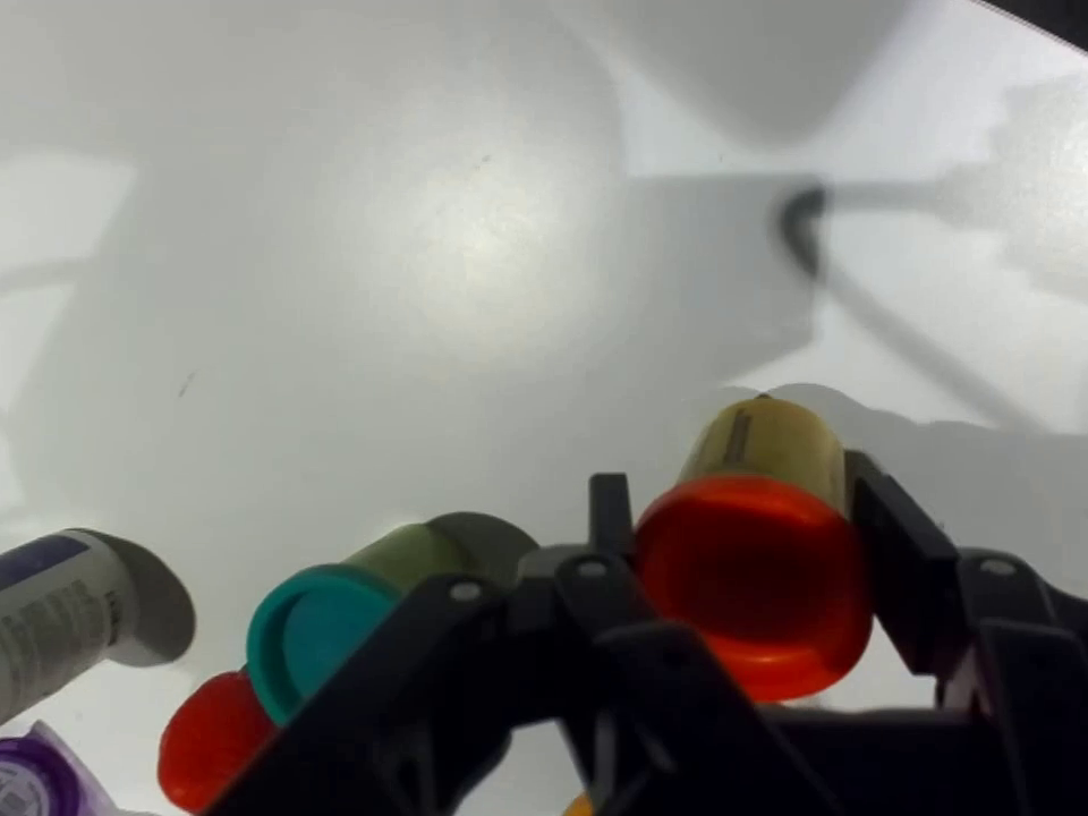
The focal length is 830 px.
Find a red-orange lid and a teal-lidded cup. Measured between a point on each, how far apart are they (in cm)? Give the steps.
Red-orange lid: at (749, 553), depth ≈ 15.2 cm
Teal-lidded cup: at (321, 613), depth ≈ 21.3 cm
Gap across the image ≈ 10.2 cm
Depth gap = 21.3 − 15.2 = 6.1 cm
Total distance = √(gap across the image² + depth gap²) = √(10.2² + 6.1²) = 11.9 cm
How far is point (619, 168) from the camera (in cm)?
22.3
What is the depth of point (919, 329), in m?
0.21
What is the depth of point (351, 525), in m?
0.26
